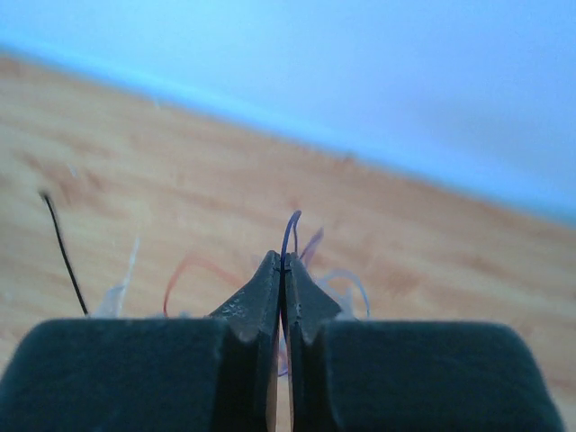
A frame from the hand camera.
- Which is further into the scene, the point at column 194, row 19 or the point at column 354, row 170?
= point at column 354, row 170
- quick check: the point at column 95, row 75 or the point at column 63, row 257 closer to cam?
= point at column 63, row 257
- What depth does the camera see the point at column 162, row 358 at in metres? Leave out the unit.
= 0.032
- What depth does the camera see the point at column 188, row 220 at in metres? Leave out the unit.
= 0.433
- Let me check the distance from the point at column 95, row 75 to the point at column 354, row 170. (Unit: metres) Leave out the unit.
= 0.384
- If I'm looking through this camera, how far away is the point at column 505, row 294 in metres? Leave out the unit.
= 0.429
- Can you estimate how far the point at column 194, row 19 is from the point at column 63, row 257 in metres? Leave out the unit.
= 0.308
